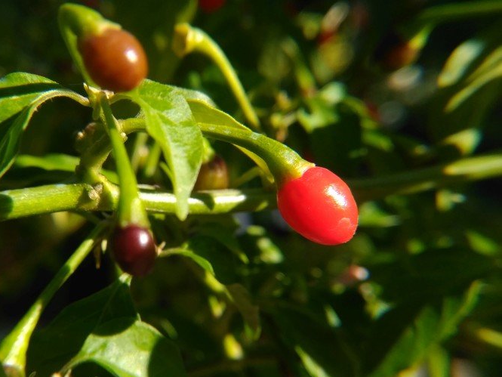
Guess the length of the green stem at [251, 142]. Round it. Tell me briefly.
Estimated 0.02 m.
